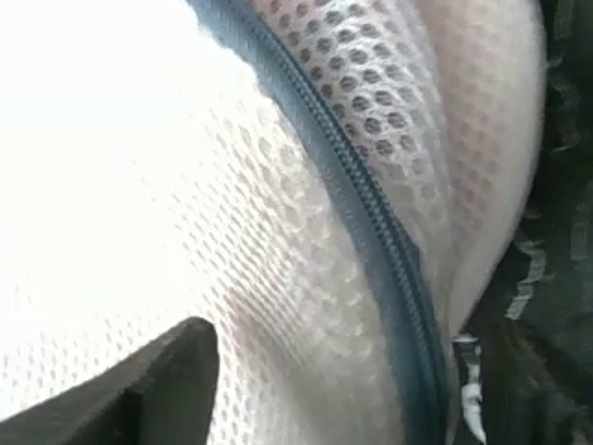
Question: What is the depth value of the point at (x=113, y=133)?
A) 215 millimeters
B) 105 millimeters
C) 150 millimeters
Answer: C) 150 millimeters

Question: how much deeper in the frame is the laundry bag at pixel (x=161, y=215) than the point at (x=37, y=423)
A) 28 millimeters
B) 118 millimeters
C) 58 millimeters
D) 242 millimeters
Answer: C) 58 millimeters

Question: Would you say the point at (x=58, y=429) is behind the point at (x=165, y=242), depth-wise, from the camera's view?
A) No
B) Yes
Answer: A) No

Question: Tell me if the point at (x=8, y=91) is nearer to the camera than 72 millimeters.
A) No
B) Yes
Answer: A) No

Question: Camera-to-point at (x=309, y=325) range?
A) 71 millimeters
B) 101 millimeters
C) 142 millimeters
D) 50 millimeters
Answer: C) 142 millimeters

